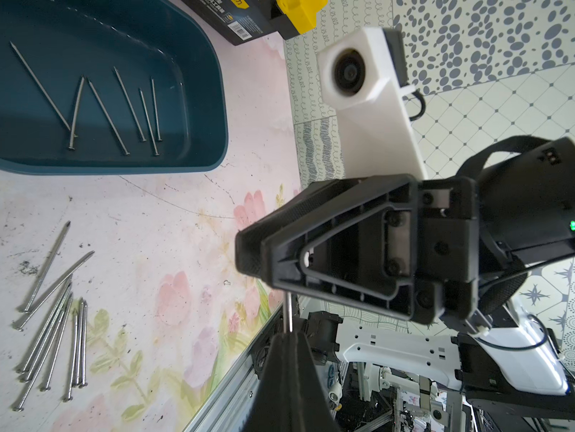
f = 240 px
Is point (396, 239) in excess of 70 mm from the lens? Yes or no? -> yes
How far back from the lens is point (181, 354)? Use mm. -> Somewhere near 336 mm.
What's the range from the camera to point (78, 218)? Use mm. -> Around 234 mm.
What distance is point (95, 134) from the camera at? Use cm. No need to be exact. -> It's 24 cm away.
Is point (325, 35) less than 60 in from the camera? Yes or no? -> yes
